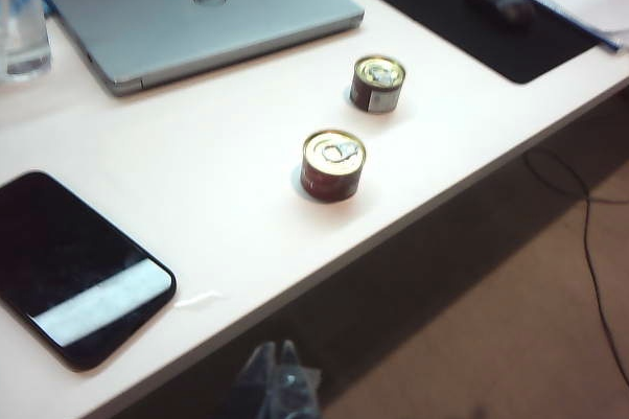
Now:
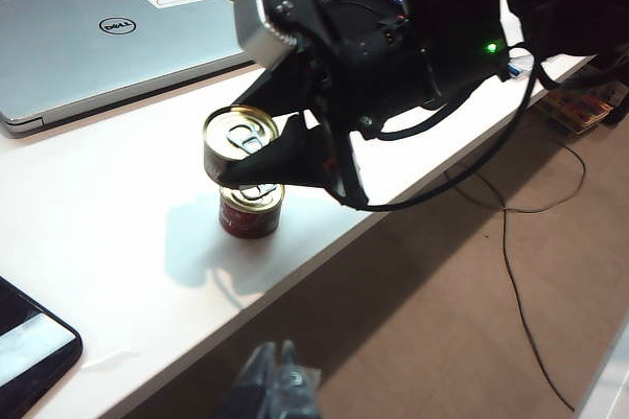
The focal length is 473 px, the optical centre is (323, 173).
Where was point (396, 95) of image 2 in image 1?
moved
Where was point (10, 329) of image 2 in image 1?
[116, 266]
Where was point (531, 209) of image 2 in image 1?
[617, 200]
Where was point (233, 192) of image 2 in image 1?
[315, 153]
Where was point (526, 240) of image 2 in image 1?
[610, 232]
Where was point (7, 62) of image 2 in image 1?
[112, 30]
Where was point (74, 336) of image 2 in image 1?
[170, 279]
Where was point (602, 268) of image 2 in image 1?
out of view
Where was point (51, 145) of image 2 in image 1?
[150, 107]
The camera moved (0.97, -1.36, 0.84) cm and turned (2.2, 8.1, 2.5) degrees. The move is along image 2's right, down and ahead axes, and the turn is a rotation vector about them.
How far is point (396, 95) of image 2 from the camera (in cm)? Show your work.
Match in image 1: it moved, so can't triangulate
Depth by eye ~ 29.9 cm
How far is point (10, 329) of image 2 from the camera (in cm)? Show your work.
Match in image 1: (116, 266)
Lens distortion: small
With the camera's turn undone = (116, 266) rotated by (-2.2, -8.1, -2.5) degrees = (33, 304)
Shift in y = 304 - 329 = -25 px
Pixels from centre = 304 - 173 = 131 px
Depth = (focal length * move down - pixels from centre * move ahead) / shift = (473 * (-1.36) - 131 * 0.84) / (-25) = (-643.28 - 110.04) / (-25) = -753.32 / (-25) = 30.1 cm
